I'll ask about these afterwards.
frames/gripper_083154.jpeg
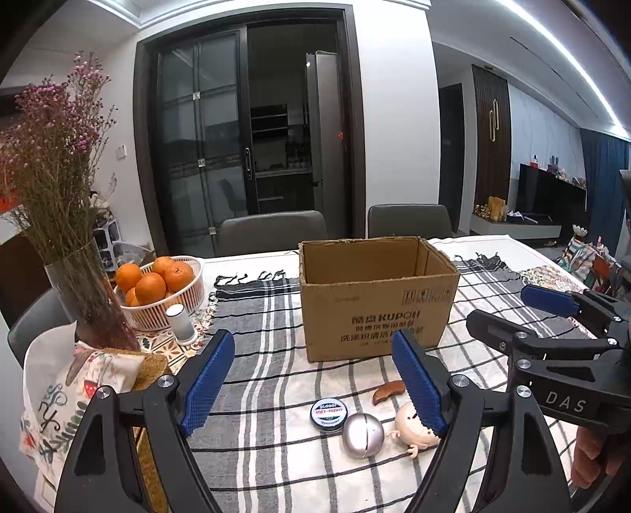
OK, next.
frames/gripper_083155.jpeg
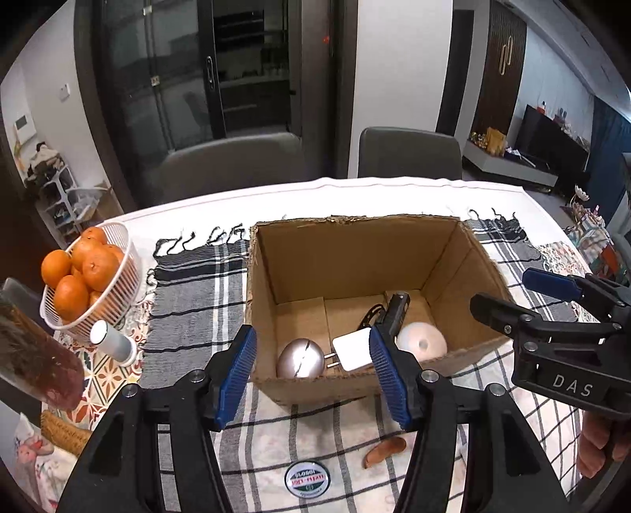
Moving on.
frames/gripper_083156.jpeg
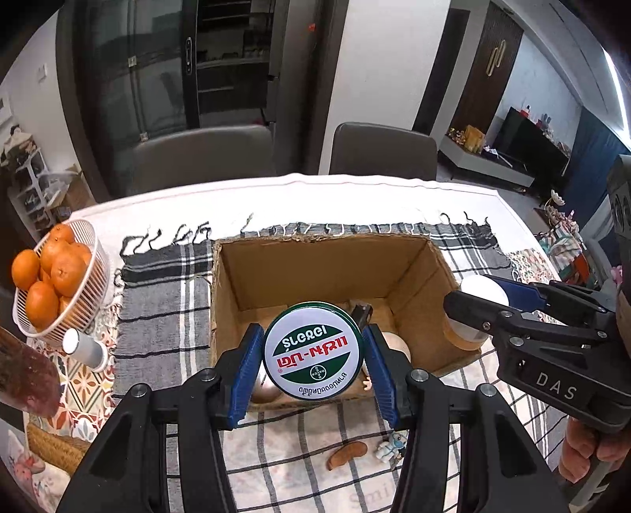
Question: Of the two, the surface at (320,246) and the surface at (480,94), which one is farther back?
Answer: The surface at (480,94)

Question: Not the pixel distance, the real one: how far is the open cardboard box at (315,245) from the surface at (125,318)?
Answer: Approx. 31.9 centimeters

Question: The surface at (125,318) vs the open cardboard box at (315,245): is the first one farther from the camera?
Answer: Yes

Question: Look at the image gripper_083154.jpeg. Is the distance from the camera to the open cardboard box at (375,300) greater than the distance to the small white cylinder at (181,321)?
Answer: No

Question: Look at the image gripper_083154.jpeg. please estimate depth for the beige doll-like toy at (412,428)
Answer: Approx. 22.0 centimeters

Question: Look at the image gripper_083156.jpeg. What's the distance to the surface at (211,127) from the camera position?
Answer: Approx. 46.3 centimeters

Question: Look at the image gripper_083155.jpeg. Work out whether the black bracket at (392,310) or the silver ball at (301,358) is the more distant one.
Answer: The black bracket

